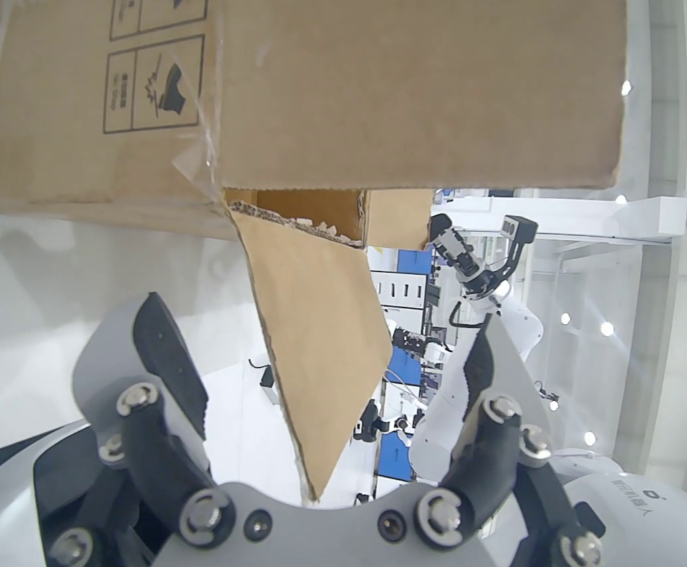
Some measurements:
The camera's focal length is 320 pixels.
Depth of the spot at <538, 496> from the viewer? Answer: 7.2 centimeters
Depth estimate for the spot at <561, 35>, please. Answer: 8.3 centimeters
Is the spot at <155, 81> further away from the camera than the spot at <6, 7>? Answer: No
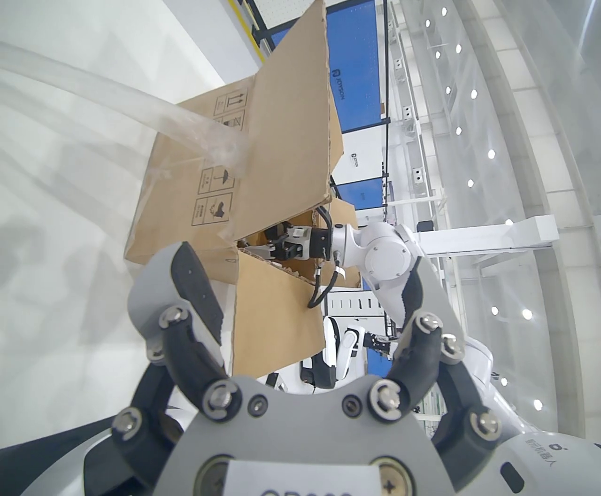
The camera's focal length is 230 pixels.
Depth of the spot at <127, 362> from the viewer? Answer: 25.4 centimeters
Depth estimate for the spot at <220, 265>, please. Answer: 24.5 centimeters
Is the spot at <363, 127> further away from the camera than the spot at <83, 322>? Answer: Yes
